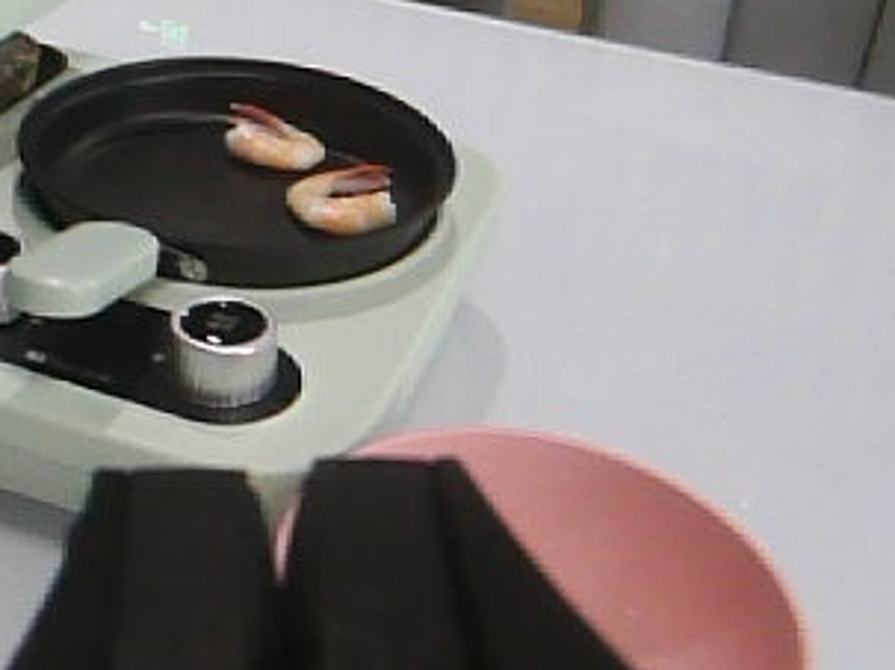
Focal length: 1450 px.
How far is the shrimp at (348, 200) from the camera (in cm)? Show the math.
Real size ≈ 3.6 cm
Edge pixels: (291, 209), (388, 195)
Apparent size = sqrt((388 - 291)^2 + (209 - 195)^2) = 98 px
Distance from the camera = focal length * real size / apparent size = 1450 * 3.6 / 98 = 53.3 cm
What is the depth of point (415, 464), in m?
0.110
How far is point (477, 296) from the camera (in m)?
0.613
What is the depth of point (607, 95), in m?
0.826
